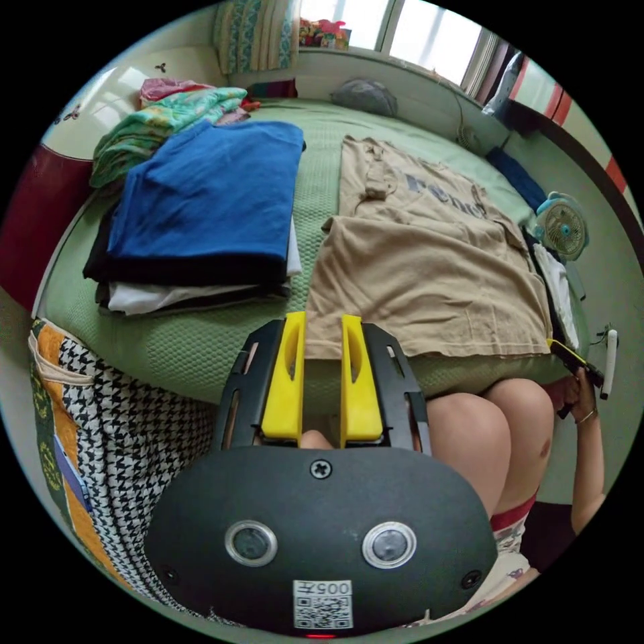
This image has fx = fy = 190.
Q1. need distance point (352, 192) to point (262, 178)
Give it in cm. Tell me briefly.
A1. Around 15.1cm.

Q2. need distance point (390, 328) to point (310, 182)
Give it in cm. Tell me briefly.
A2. Around 28.1cm.

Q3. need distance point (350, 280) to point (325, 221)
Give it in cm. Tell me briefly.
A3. Around 10.2cm.

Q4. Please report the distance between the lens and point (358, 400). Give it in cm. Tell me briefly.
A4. Point (358, 400) sits about 7.4cm away.

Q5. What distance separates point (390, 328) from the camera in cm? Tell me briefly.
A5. 22.1cm from the camera.

